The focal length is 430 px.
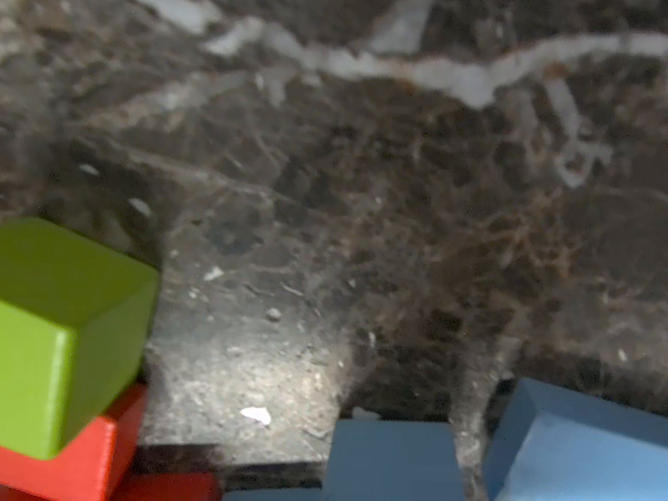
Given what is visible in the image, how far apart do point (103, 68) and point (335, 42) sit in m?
0.047

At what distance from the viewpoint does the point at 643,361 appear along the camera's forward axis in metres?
0.093

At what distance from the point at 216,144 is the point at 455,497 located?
0.086 metres

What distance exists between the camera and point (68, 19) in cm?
9.4

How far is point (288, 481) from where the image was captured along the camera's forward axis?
11.7 cm

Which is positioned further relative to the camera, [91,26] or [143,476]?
[143,476]

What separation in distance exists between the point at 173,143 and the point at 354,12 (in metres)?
0.045

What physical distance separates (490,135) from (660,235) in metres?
0.044

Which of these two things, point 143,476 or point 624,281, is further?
point 143,476

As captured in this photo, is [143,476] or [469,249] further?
[143,476]

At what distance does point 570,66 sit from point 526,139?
0.56 inches

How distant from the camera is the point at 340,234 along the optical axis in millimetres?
97

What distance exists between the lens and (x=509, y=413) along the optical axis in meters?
0.097

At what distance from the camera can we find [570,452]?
0.086 metres

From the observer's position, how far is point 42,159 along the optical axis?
10.3 centimetres

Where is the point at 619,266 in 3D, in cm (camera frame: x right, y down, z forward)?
(6.5, 0.3, 8.9)

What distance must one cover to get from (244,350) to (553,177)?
81 mm

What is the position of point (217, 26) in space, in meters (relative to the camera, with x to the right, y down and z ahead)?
(-0.021, -0.039, 0.090)

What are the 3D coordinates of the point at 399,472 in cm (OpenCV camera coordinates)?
(1.5, 4.6, 8.9)

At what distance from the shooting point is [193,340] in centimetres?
10.9

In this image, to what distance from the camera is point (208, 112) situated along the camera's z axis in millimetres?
95
